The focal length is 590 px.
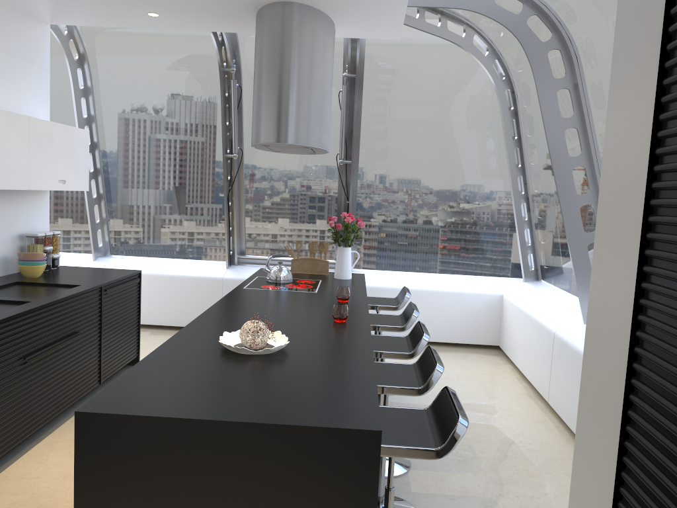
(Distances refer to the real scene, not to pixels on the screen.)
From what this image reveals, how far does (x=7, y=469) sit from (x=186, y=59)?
4.26 metres

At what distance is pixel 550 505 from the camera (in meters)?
3.17

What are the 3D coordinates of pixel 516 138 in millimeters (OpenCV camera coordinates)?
(1877, -1216, 6178)

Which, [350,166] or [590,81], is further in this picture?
[350,166]

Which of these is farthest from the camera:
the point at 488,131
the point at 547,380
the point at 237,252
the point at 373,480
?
the point at 237,252

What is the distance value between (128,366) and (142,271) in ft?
5.14

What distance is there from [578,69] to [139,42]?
13.8 ft

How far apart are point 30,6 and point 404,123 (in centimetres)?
356

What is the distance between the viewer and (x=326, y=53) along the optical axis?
4.32 m

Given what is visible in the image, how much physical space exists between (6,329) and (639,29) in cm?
322

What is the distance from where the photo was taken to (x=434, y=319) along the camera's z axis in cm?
641

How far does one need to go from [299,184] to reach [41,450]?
12.7 ft

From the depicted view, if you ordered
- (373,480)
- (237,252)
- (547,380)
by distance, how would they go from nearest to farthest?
1. (373,480)
2. (547,380)
3. (237,252)

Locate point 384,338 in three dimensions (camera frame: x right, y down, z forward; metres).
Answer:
(0.28, 0.52, 3.59)

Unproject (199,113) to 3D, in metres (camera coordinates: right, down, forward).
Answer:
(-1.49, -1.51, 6.30)

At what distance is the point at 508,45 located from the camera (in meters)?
5.41

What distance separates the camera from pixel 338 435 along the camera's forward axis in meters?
1.90

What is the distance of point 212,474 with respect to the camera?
6.32 ft

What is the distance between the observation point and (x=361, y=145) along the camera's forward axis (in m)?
6.35

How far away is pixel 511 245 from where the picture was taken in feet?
22.0

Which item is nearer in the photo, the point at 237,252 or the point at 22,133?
the point at 22,133

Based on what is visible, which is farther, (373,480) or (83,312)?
(83,312)

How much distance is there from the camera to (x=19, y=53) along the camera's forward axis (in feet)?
14.8
